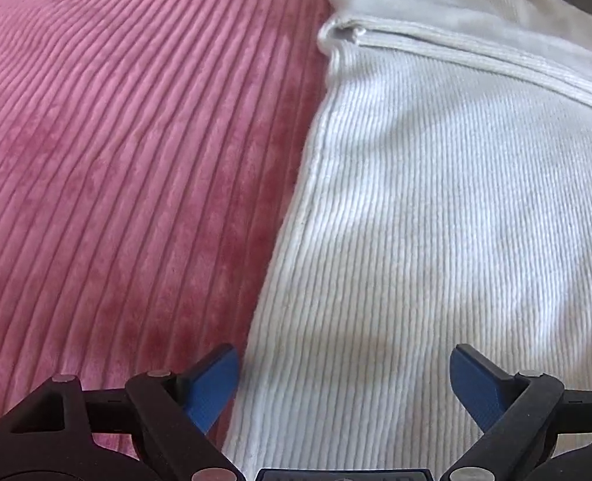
How far does the camera sit from the spot at pixel (368,76)?
[1] 109.4 cm
[2] 228.9 cm
[3] 25.0 cm
[4] 52.3 cm
=> [3]
Next, the distance between the pink bedspread seen at (78,140) and the white ribbed garment seen at (505,223).
[1] 40.4 cm
[2] 23.8 cm
=> [2]
Not the pixel distance, the real one: how far is the spot at pixel (100,6) from the spot at pixel (148,24)?
[1] 7.6 cm
[2] 5.1 cm
=> [1]
What's the z-distance of the white ribbed garment seen at (505,223) from the camera?
[1] 93.8 cm
[2] 20.1 cm
[3] 9.3 cm
[4] 43.4 cm
=> [2]
